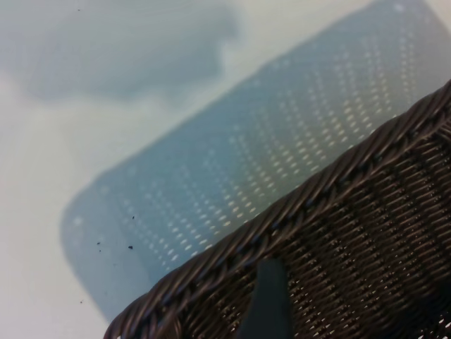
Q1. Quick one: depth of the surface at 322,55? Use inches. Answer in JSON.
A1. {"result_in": 9.8}

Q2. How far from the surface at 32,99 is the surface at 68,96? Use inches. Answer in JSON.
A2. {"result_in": 0.8}

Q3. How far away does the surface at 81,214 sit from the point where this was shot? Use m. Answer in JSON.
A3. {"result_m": 0.236}

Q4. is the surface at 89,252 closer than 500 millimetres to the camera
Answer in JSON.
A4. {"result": true}

